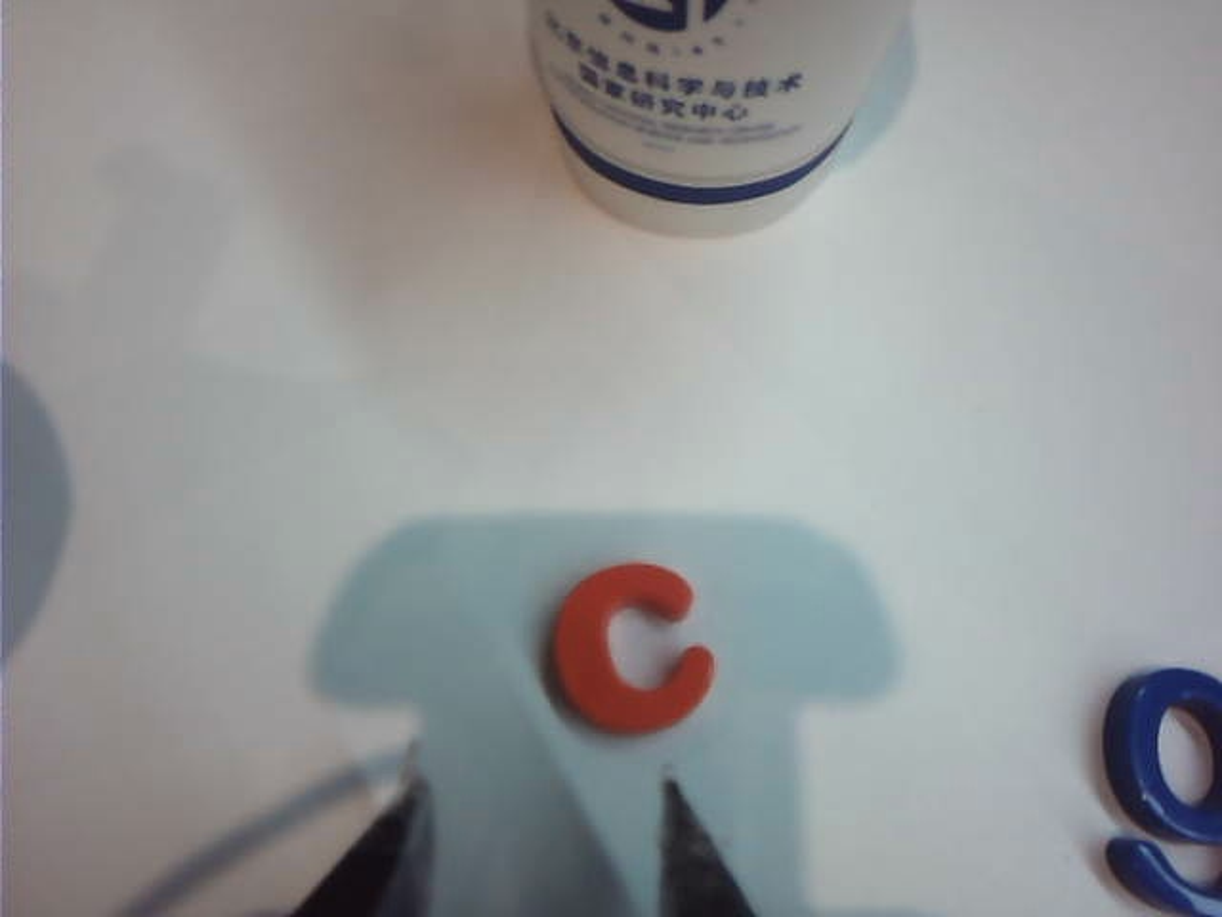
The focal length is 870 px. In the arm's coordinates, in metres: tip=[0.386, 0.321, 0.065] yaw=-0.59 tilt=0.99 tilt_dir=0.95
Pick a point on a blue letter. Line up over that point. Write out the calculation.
Blue letter: pixel (1169, 791)
Where the gripper would land: (550, 807)
Error right in the image ≈ 0.083 m
Error up in the image ≈ 0.003 m
Image right, in the arm's axes = (cos(yaw), sin(yaw)) = (cos(-0.59), sin(-0.59)) = (0.831, -0.556)
Image up, in the arm's axes = (-sin(yaw), cos(yaw)) = (0.556, 0.831)
Move = error right · image right + error up · image up = 0.083 · (0.831, -0.556) + 0.003 · (0.556, 0.831) = (0.071, -0.044) m
Goal = tip + move = (0.386, 0.321) + (0.071, -0.044) = (0.457, 0.277) m
Distance to move = √(0.071² + (-0.044)²) = 0.084 m
Lined up before moving (within 0.02 m)? 0.084 ≥ 0.02, so no
